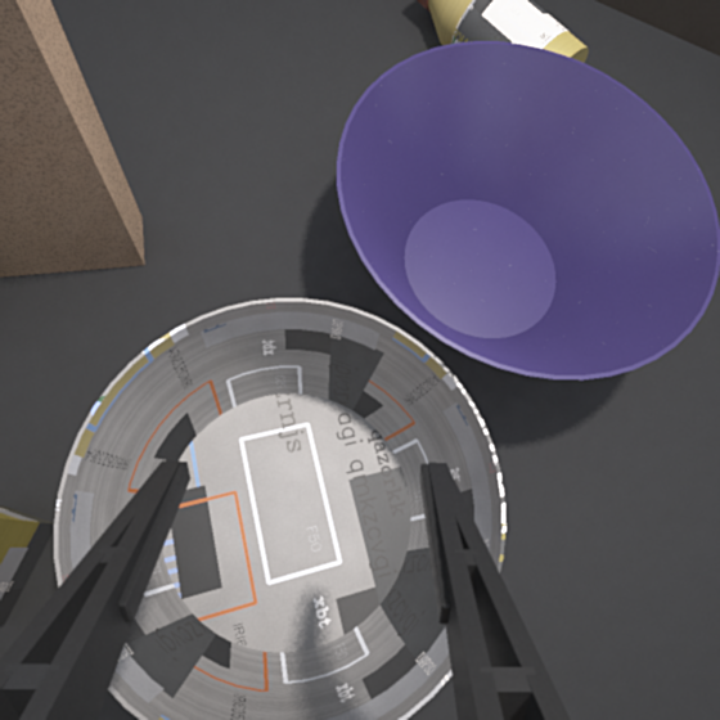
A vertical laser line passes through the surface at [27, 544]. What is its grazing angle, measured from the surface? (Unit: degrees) ~0°
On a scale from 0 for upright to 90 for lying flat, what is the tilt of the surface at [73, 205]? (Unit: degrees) ~0°
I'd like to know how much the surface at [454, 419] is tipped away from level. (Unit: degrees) ~84°
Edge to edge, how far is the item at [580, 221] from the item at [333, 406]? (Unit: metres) ~0.010 m
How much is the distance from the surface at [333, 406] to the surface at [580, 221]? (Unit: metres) ~0.169 m
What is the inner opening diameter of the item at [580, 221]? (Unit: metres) ~0.171 m
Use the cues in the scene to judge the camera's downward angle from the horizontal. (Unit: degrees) ~69°
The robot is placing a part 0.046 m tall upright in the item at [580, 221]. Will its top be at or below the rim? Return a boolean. True
